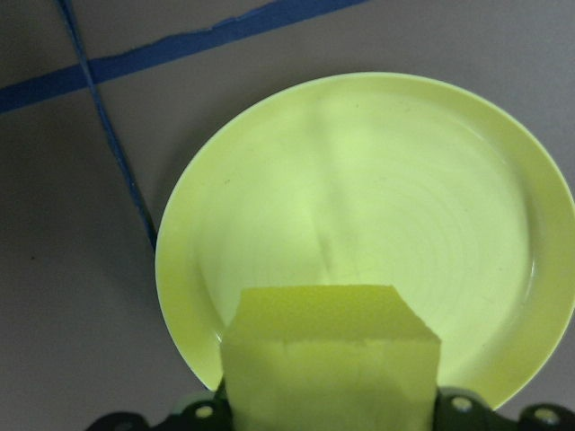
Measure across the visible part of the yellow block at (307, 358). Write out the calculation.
True size ≈ 5.7 cm
Endpoints: (222, 358), (439, 358)
Size in pixels = 439 - 222 = 217 px
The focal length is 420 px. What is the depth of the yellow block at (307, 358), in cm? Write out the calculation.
Depth = focal length × true size / size in pixels = 420 × 5.7 / 217 = 11.0 cm
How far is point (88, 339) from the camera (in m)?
0.234
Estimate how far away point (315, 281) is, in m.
0.211
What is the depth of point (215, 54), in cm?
17.9
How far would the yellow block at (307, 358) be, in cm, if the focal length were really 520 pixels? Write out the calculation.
Depth = focal length × true size / size in pixels = 520 × 5.7 / 217 = 13.7 cm
